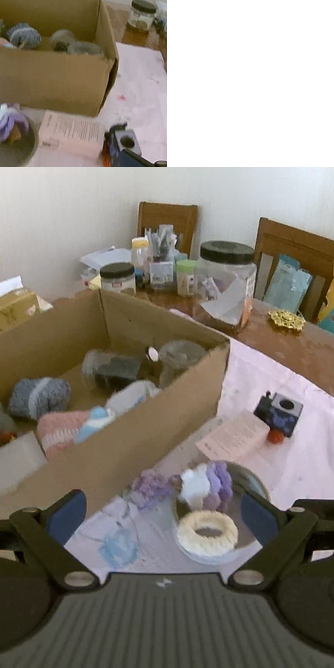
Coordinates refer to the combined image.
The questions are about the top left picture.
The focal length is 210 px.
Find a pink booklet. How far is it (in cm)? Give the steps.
Position in the image: (71, 133)
Edges: (67, 152), (75, 116)
Apparent size = √((75 - 67)² + (152 - 116)²) = 37 px
Physical size ≈ 4.6 cm
Distance from the camera = focal length · physical size / apparent size = 210 · 4.6 / 37 = 26.1 cm
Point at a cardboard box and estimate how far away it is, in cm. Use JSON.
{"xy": [17, 77], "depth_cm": 25.8}
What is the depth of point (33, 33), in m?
0.380
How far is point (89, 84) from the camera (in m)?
0.252
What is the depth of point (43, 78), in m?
0.254
